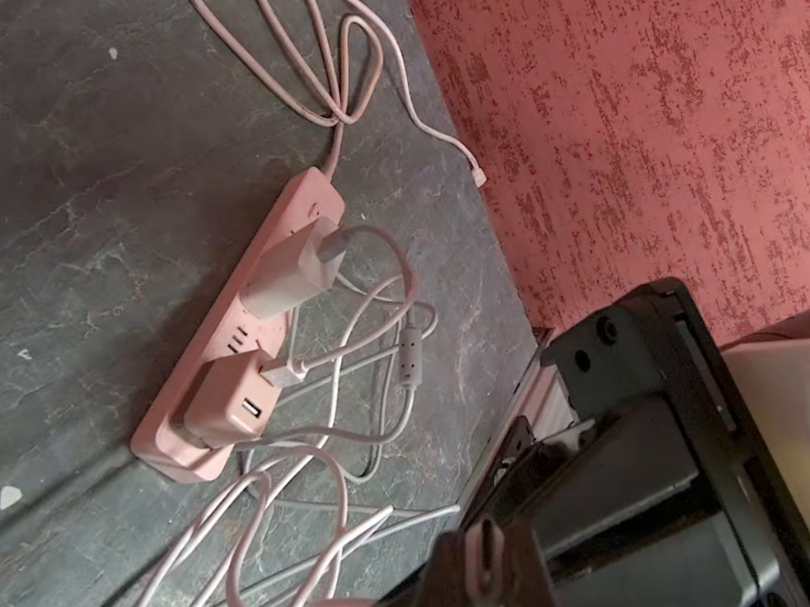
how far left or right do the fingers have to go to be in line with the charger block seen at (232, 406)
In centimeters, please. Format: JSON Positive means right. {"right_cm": -12.3}
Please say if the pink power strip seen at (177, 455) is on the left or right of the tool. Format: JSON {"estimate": "left"}
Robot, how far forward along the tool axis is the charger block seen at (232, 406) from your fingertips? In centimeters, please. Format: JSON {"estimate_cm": 14.8}
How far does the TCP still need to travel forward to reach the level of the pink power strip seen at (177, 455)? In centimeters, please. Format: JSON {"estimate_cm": 14.8}
